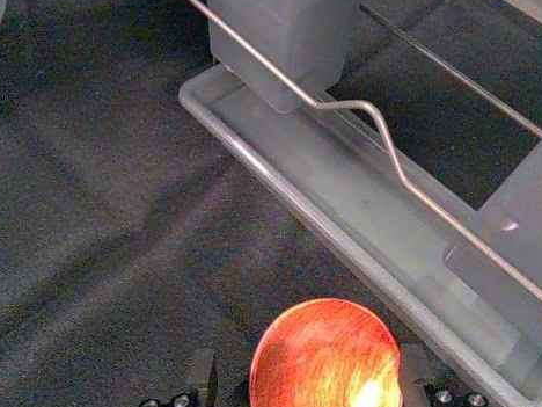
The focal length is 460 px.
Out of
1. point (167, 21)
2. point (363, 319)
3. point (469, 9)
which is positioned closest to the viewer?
point (363, 319)

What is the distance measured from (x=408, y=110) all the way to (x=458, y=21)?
10.2cm

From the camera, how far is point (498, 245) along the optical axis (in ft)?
0.501

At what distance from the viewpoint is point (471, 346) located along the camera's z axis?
20.4 cm

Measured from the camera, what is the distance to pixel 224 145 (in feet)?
0.841

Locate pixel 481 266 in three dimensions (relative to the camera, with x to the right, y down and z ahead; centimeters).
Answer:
(7.8, 2.3, 16.9)

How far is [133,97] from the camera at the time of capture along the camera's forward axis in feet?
0.883

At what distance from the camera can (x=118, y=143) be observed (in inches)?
9.94

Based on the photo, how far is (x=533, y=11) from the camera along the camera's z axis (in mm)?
94

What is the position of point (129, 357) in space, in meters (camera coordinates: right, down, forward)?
(-0.061, 0.066, 0.198)

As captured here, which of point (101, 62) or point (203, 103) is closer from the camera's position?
point (203, 103)

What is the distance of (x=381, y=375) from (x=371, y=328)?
18 millimetres

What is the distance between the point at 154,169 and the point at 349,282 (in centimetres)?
11.8

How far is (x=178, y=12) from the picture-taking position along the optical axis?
30.9 centimetres

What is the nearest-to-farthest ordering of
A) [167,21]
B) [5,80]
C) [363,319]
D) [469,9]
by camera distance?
[363,319] → [5,80] → [167,21] → [469,9]

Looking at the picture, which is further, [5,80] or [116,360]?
[5,80]

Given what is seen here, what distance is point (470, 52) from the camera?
319 mm

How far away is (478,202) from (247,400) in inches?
6.53

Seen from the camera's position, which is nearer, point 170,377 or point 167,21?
point 170,377

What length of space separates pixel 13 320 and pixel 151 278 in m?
0.061

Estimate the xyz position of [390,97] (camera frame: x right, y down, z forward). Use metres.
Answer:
(0.078, -0.068, 0.292)

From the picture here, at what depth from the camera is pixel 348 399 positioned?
0.590 ft

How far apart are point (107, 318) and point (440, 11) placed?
0.310 meters
